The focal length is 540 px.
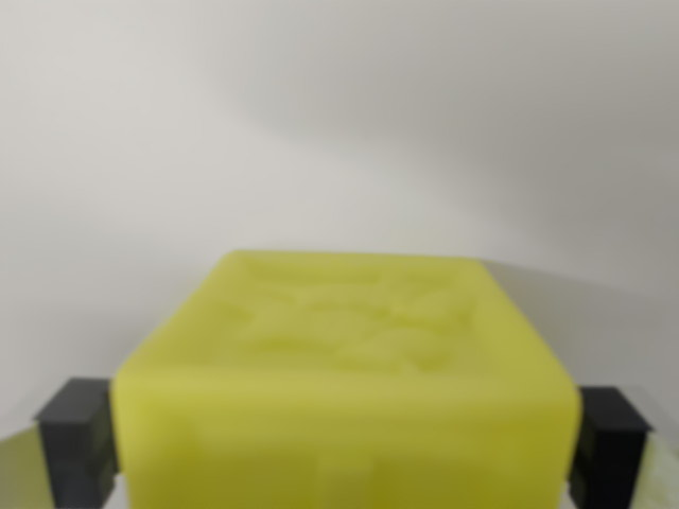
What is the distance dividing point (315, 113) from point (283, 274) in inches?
1.25

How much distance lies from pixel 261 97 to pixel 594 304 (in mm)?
81

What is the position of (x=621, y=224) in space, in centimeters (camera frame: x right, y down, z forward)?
(5.6, -0.6, 11.0)

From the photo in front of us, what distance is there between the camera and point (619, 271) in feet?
0.370

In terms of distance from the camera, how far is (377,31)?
0.100 m

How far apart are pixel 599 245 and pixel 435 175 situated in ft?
0.122

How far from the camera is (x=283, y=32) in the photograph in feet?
0.328

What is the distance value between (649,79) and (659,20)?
0.40 inches

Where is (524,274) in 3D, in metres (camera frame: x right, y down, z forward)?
(0.037, 0.004, 0.113)

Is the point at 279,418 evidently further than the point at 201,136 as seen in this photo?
No

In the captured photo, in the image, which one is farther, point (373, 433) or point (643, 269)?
point (643, 269)

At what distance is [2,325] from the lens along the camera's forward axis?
11.7 centimetres

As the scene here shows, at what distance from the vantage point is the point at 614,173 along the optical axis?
0.351 feet

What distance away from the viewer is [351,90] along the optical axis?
0.337 feet

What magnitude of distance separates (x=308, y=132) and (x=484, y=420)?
2.52 inches

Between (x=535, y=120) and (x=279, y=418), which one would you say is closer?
(x=279, y=418)

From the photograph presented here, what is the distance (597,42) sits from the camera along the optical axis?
10.0cm

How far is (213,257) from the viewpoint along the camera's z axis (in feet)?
0.368

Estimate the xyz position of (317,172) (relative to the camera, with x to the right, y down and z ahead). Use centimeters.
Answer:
(-0.6, -1.7, 10.7)

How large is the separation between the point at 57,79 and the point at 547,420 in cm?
10.3

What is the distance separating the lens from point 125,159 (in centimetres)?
10.7
